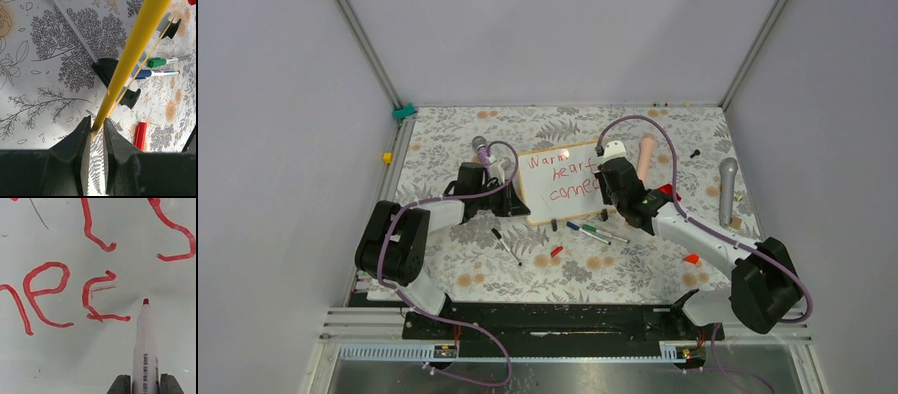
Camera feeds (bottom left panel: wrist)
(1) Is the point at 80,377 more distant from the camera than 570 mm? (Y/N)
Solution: N
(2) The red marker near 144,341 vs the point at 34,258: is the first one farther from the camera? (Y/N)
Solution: N
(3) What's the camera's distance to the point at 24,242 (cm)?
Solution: approx. 18.7 cm
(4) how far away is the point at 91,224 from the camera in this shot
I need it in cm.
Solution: approx. 17.9 cm
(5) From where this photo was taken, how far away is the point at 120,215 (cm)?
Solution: approx. 17.5 cm
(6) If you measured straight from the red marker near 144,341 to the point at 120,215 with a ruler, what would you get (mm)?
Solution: approx. 60 mm
